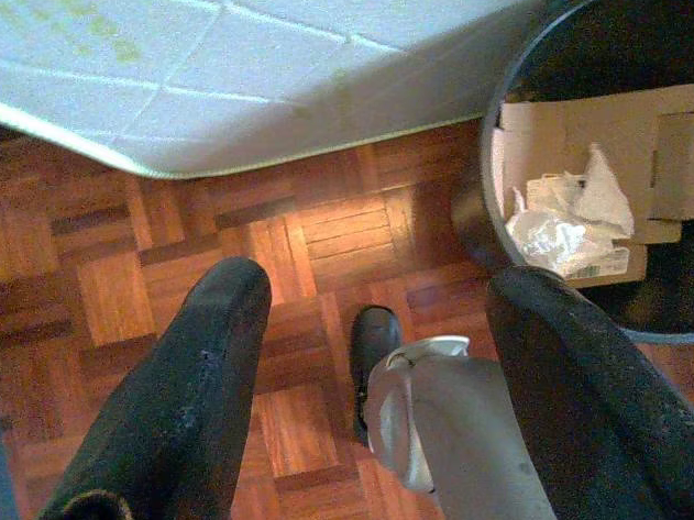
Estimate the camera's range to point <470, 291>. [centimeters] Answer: 62.7 centimetres.
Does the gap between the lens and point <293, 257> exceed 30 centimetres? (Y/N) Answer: Y.
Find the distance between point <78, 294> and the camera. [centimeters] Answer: 64.2 centimetres.
